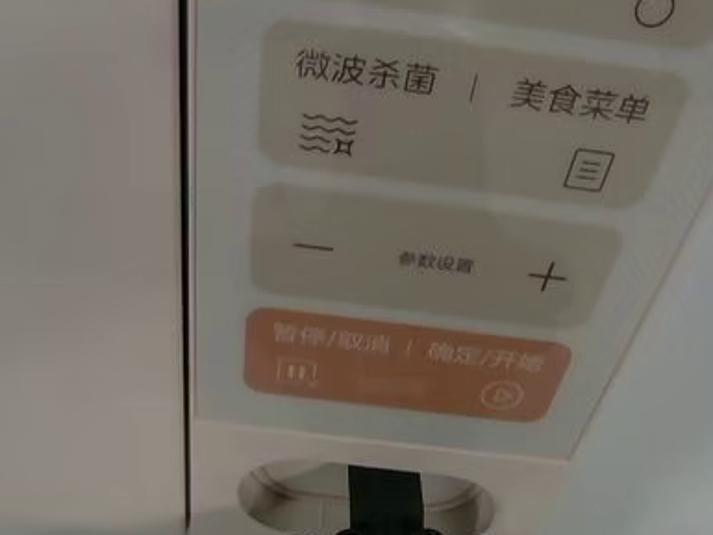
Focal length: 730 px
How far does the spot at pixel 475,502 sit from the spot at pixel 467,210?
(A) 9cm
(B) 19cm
(A) 9cm
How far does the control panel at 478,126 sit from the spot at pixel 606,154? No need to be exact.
2cm
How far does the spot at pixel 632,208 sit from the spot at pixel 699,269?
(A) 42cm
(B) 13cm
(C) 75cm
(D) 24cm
(D) 24cm
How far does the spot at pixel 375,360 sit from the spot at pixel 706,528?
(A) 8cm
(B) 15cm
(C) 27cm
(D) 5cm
(B) 15cm
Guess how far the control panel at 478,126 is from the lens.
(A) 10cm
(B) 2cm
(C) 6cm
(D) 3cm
(A) 10cm
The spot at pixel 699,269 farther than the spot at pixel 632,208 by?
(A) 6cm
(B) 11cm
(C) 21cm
(C) 21cm
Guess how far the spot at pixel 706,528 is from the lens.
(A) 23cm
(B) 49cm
(A) 23cm
